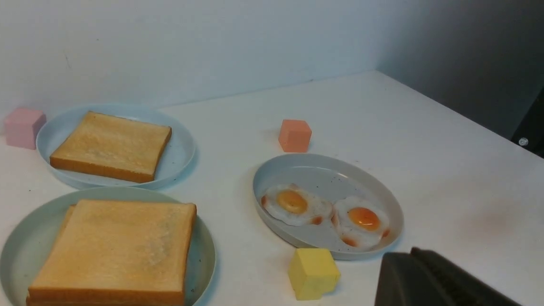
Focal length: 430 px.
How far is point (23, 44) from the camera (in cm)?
48.8
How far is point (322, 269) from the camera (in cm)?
39.5
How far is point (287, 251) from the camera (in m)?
0.457
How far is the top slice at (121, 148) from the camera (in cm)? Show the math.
Actual span ~ 11.3 cm
Endpoints: (67, 138), (160, 156)
Span in the image = sqrt((160 - 67)**2 + (156 - 138)**2) = 95 px
Depth = focal length * actual span / span in the image = 430 * 11.3 / 95 = 51.1 cm
